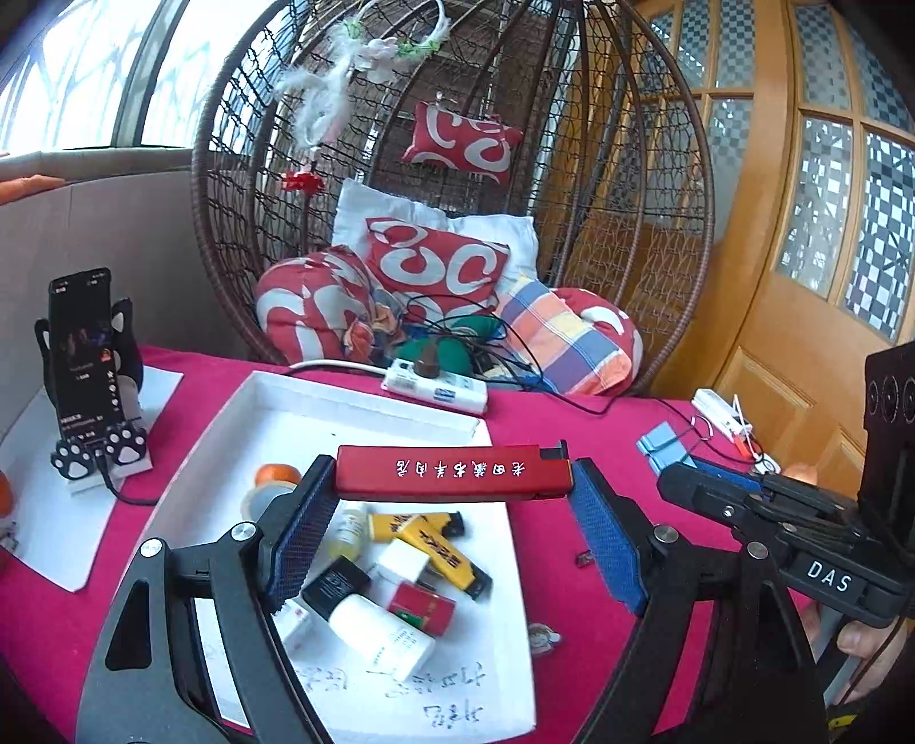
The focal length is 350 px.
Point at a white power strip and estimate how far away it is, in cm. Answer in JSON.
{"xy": [449, 391], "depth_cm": 43.0}
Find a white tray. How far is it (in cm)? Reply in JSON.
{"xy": [490, 641], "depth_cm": 19.8}
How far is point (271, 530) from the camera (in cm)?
7.2
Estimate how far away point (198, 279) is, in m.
0.631
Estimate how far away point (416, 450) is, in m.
0.115
